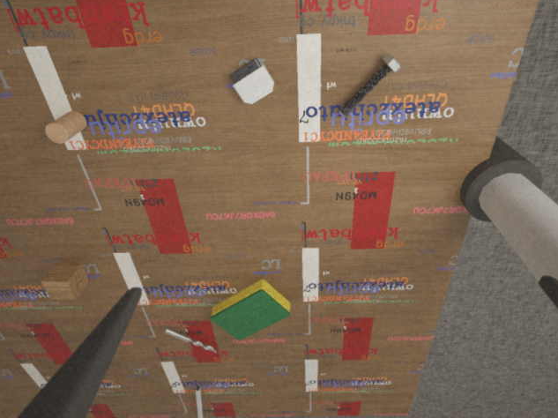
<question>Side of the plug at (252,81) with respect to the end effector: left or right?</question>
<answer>Left!</answer>
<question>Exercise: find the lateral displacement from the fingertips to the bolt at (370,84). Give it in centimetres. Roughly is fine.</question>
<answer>7 centimeters to the right to line up with the bolt at (370,84).</answer>
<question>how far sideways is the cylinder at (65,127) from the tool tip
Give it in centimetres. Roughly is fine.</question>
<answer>My estimate is 25 centimeters to the left.</answer>
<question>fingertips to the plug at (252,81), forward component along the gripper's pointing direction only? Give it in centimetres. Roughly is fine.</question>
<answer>About 30 centimeters, forward only.</answer>
